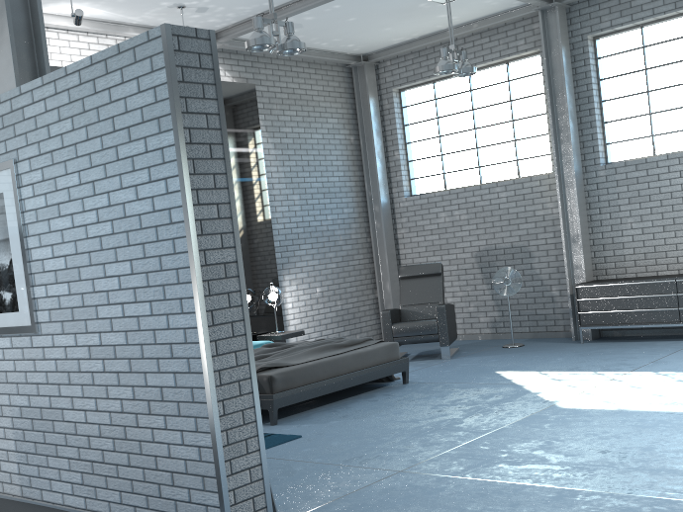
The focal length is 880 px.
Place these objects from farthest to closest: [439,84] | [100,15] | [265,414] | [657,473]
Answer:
1. [439,84]
2. [100,15]
3. [265,414]
4. [657,473]

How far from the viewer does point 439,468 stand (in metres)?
5.26

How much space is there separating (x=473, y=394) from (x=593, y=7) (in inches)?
204

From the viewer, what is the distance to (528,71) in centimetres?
1113

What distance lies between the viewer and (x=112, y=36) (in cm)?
931

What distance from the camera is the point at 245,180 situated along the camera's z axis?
34.2 ft

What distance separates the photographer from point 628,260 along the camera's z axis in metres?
10.3

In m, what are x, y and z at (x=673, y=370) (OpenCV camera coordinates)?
(2.88, 1.00, 7.77)

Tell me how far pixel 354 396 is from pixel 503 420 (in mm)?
2036

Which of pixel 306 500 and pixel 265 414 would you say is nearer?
pixel 306 500

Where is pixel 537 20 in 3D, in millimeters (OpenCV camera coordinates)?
(2337, -2812, 10788)

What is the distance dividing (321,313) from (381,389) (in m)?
3.16

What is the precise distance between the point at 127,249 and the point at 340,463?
215 centimetres

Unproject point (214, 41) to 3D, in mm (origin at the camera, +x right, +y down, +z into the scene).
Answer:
(-617, -1040, 4273)

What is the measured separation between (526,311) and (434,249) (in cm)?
156

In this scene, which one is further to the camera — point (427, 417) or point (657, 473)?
point (427, 417)

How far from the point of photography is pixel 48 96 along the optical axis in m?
4.72

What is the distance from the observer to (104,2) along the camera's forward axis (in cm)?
842

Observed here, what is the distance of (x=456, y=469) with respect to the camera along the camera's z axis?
518 centimetres

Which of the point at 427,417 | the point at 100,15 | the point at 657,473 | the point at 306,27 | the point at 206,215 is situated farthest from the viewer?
the point at 306,27

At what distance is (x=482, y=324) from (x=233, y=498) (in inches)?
308

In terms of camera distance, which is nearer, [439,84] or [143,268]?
[143,268]

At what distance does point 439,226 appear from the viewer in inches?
468
